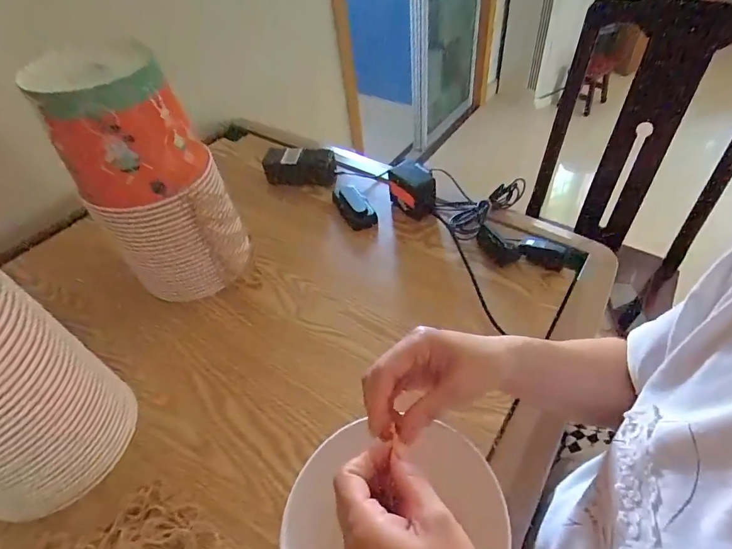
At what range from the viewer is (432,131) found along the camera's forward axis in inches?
74.25

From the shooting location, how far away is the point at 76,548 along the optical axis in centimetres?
41.9

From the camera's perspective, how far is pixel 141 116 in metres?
0.472

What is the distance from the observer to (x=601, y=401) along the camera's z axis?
36.3 centimetres

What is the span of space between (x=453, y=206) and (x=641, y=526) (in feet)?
1.681

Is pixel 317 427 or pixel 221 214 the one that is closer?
pixel 317 427

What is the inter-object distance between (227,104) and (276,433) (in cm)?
78.3

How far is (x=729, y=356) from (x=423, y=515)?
0.222 metres

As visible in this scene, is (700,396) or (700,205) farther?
(700,205)

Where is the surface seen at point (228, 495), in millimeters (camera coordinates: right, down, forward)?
(-142, 232, 450)

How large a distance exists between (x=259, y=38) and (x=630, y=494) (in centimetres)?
87.8

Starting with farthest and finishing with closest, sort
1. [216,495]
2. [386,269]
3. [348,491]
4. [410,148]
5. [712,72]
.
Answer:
[410,148], [712,72], [386,269], [216,495], [348,491]

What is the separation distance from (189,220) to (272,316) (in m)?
0.167

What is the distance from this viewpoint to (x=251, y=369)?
1.811 ft

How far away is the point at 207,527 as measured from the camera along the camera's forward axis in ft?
1.406

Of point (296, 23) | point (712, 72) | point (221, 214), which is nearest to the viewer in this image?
point (221, 214)

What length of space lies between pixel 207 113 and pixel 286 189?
1.202 ft

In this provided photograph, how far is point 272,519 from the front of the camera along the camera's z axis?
1.414 ft

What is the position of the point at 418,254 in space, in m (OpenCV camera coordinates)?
(0.088, -0.033, 0.672)

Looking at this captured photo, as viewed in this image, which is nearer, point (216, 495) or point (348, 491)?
point (348, 491)

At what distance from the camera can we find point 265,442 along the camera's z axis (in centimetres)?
48.5

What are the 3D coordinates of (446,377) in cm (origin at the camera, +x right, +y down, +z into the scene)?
(5.9, 7.5, 29.7)

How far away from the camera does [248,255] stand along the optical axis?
698 millimetres
